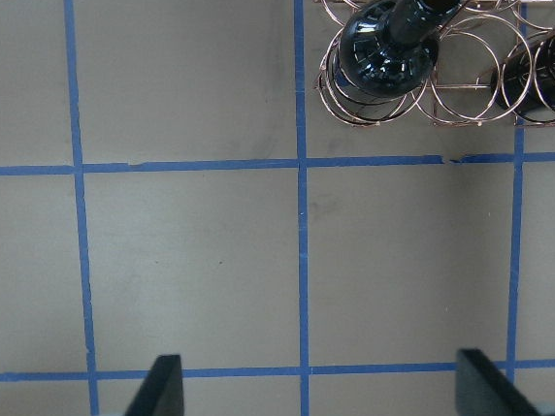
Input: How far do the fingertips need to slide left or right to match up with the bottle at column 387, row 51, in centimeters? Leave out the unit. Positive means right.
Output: +5.7
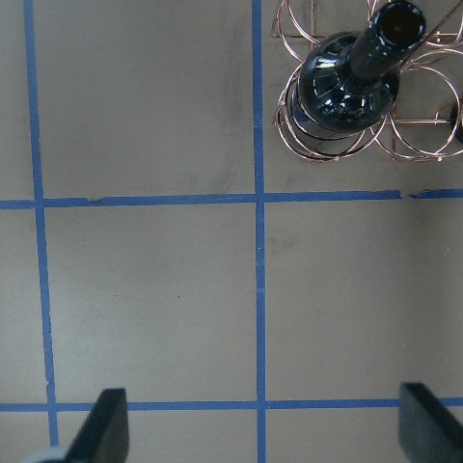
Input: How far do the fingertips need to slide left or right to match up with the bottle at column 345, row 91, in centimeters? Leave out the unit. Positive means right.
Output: +6.7
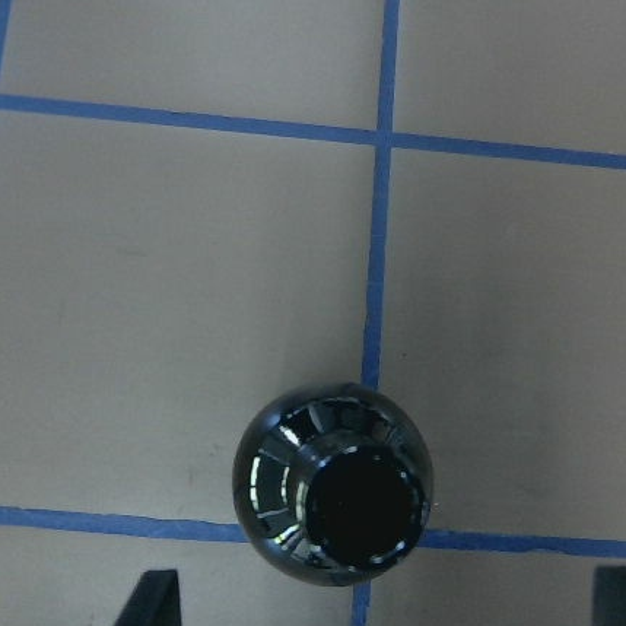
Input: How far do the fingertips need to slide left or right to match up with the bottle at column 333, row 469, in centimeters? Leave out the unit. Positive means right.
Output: -1.2
